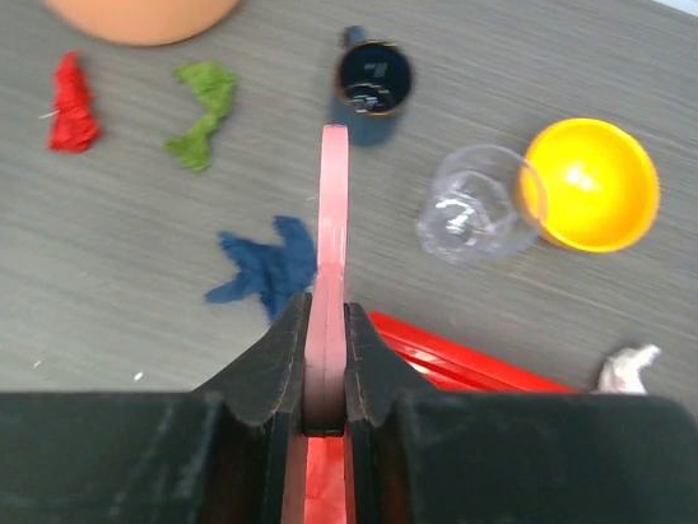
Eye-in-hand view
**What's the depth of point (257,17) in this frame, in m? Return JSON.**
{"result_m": 0.455}

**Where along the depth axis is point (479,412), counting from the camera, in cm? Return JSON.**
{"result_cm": 3.4}

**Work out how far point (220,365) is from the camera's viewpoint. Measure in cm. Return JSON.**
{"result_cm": 40.5}

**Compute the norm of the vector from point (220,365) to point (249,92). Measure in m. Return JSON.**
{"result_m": 0.240}

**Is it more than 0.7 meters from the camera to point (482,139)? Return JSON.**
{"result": false}

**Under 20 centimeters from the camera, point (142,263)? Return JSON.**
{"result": false}

